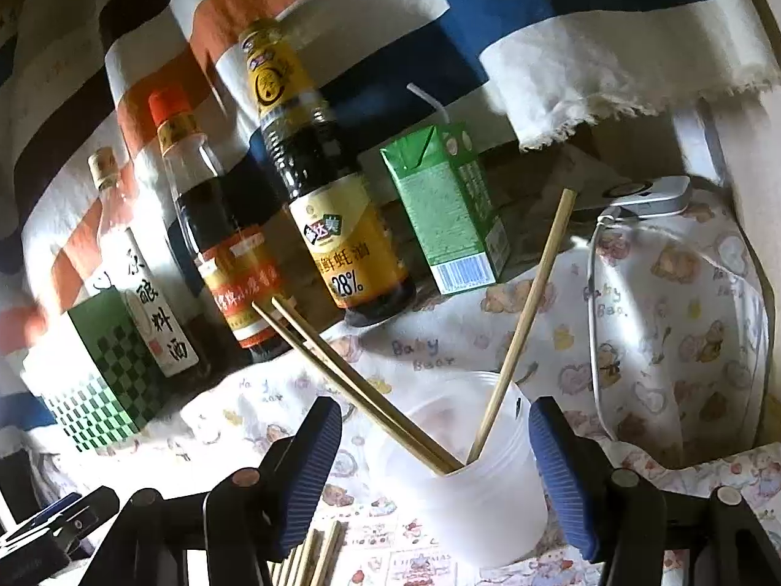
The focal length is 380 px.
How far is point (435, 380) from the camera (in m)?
0.26
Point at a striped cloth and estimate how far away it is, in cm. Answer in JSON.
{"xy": [543, 15], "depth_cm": 12.6}
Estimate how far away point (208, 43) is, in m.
0.22
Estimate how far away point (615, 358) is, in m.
0.26
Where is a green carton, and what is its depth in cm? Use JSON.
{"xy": [434, 164], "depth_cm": 21.6}
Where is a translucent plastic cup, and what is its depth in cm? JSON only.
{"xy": [488, 513], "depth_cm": 17.9}
